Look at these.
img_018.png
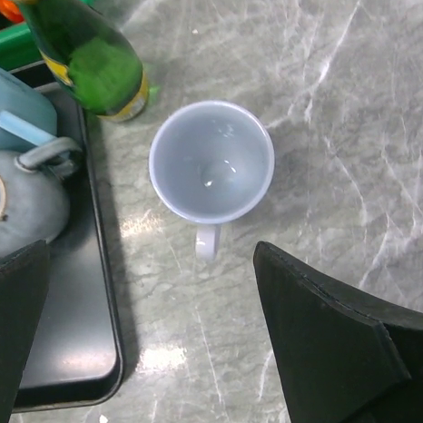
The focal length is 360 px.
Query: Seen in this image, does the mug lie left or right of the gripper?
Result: Right.
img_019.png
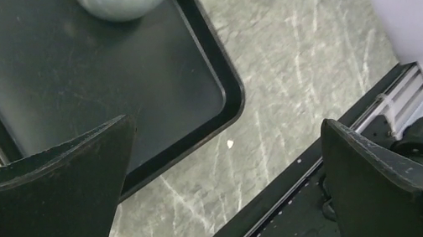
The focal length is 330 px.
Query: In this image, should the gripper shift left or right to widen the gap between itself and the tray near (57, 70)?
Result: Right.
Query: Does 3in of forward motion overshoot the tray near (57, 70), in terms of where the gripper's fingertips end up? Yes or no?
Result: No.
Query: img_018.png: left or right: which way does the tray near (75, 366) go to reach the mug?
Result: Right.
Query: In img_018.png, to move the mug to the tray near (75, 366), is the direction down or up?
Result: Down.
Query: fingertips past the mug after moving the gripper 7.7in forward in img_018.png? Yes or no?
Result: Yes.
